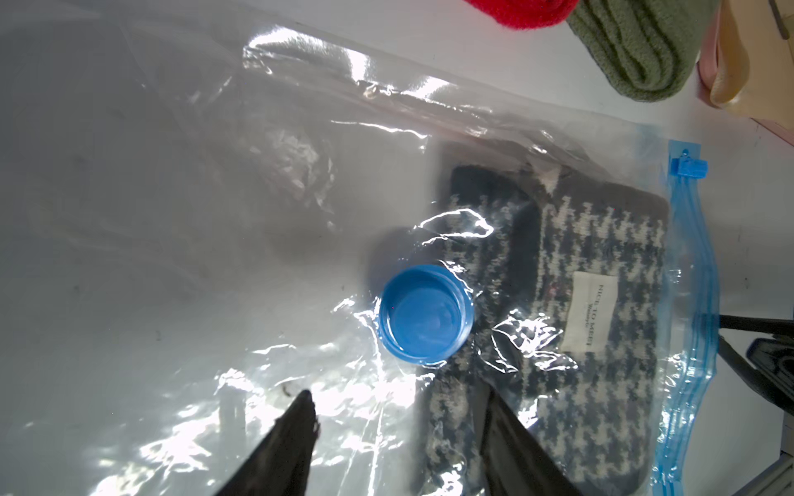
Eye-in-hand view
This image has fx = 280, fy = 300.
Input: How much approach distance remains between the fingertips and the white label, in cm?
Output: 8.0
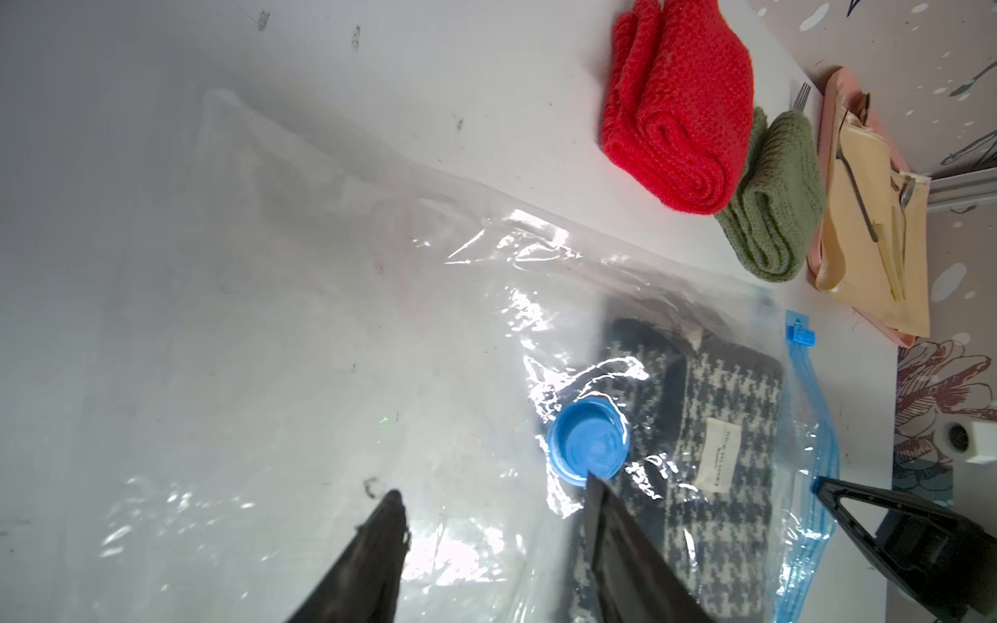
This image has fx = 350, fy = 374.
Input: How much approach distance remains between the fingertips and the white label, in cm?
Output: 11.7
